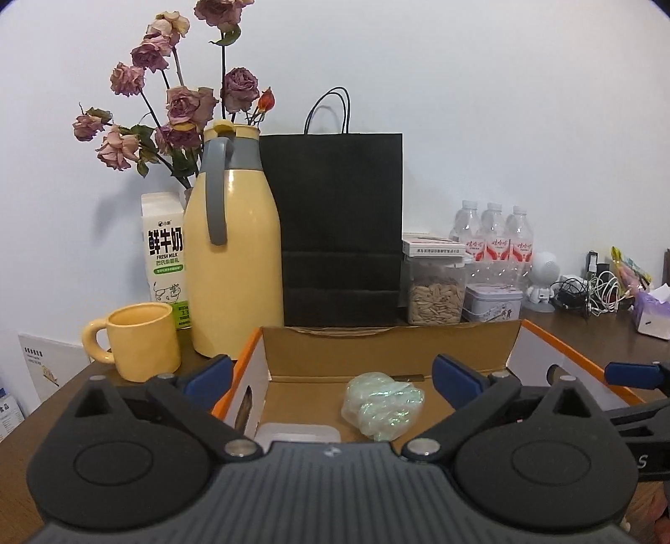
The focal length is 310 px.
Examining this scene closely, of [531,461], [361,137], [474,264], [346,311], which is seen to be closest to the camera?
[531,461]

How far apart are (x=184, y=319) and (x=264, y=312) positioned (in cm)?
18.3

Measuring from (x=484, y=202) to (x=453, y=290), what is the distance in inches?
9.33

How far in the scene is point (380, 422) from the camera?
228 mm

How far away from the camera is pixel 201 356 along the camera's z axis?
1.303ft

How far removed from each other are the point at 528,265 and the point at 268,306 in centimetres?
53.4

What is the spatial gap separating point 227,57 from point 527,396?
73.7 centimetres

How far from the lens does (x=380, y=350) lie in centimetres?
34.4

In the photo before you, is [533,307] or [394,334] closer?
[394,334]

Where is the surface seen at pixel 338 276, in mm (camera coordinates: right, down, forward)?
(9, -5, 516)

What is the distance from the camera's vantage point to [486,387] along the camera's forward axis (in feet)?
0.303

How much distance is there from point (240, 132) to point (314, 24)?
39.2 cm

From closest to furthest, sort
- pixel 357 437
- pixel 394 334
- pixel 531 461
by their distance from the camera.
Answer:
1. pixel 531 461
2. pixel 357 437
3. pixel 394 334

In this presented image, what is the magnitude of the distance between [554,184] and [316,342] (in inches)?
26.26

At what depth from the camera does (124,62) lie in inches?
19.90

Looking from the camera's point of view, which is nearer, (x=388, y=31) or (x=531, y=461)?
(x=531, y=461)

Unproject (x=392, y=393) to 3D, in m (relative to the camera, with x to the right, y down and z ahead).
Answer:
(0.048, 0.092, 0.238)

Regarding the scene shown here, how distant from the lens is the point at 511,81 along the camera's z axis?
52.6 cm

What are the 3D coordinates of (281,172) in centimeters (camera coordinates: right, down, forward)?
(-8.7, -17.8, 49.4)

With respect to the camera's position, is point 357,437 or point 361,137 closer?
point 357,437

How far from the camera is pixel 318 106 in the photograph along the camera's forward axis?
0.553m

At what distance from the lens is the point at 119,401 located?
0.225ft

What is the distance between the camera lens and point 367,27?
505 millimetres
